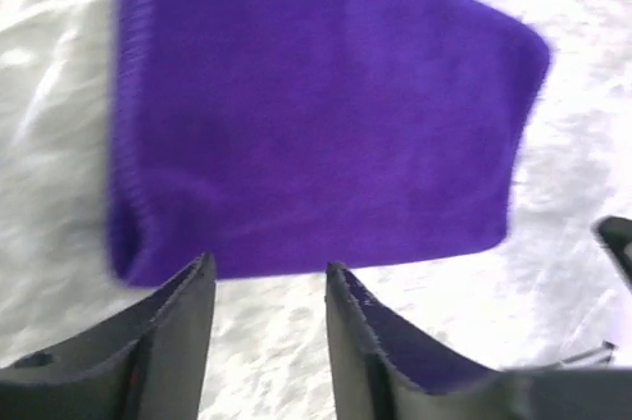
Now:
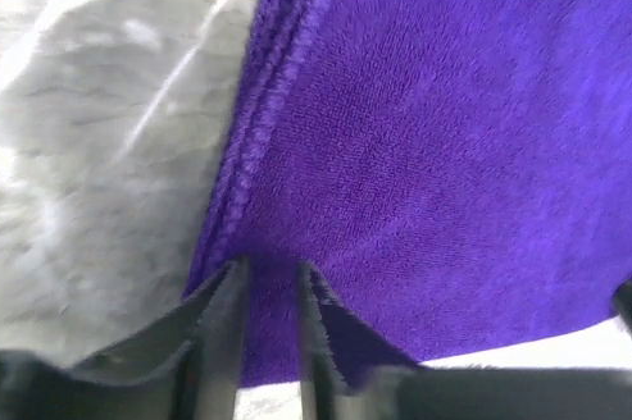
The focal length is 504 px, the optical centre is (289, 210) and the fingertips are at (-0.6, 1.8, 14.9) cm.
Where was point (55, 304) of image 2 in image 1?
out of view
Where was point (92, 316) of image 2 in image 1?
[19, 256]
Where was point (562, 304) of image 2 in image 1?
[419, 230]
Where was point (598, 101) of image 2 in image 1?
[393, 67]
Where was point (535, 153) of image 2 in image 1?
[352, 110]
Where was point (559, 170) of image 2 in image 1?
[379, 123]
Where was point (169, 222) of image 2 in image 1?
[65, 181]
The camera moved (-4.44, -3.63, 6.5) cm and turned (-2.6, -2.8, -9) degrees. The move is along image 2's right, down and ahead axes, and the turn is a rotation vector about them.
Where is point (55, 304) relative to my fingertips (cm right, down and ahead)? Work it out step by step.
In image 1: out of view, so can't triangulate
Estimated depth: about 13.2 cm
Right of the camera = (x - centre x) * depth / focal length = (55 - 289) * 13.2 / 504 = -6.1 cm
Down from the camera = (y - centre y) * depth / focal length = (304 - 210) * 13.2 / 504 = 2.5 cm
Offset = (right, down, depth) - fingertips = (-6.1, 2.5, 13.2) - (-0.6, 1.8, 14.9) = (-5.5, 0.7, -1.7) cm
Is that point where the fingertips would close? no
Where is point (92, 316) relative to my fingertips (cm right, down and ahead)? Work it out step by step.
In image 1: (19, 256)
Lens distortion: small
With the camera's turn undone = (19, 256) rotated by (2.6, 2.8, 9) degrees = (48, 193)
Parallax in y = 193 - 316 = -123 px
Pixels from centre = 193 - 210 = -17 px
Depth = (focal length * move down - pixels from centre * move ahead) / parallax = (504 * (-3.63) - (-17) * 6.5) / (-123) = (-1829.52 - (-110.5)) / (-123) = -1719.02 / (-123) = 14.0 cm
Right of the camera = (x - centre x) * depth / focal length = (92 - 289) * 14.0 / 504 = -5.5 cm
Down from the camera = (y - centre y) * depth / focal length = (316 - 210) * 14.0 / 504 = 2.9 cm
Offset = (right, down, depth) - fingertips = (-5.5, 2.9, 14.0) - (-0.6, 1.8, 14.9) = (-4.9, 1.1, -0.9) cm
Is that point where the fingertips would close? maybe
